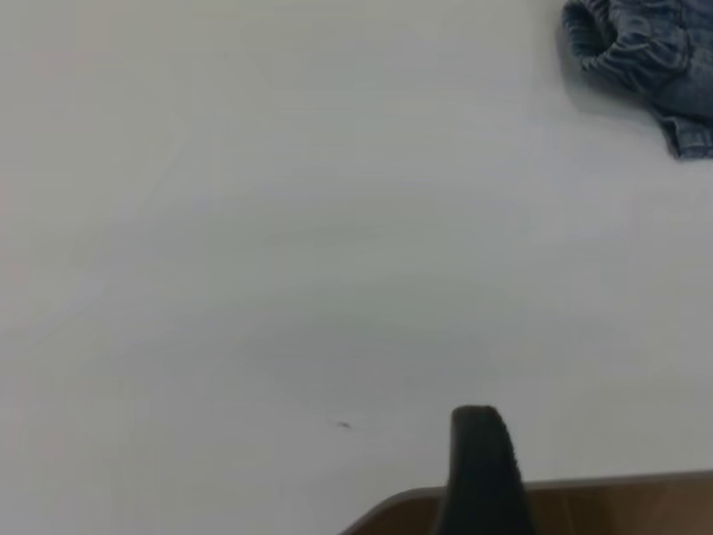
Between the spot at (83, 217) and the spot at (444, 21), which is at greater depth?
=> the spot at (444, 21)
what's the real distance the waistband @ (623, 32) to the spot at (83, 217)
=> 33.9 centimetres
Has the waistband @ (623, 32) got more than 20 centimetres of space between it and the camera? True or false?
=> true
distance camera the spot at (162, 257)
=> 43.7 centimetres
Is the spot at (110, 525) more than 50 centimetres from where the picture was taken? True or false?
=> false
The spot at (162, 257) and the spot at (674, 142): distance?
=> 29.8 centimetres
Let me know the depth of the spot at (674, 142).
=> 45.2 centimetres
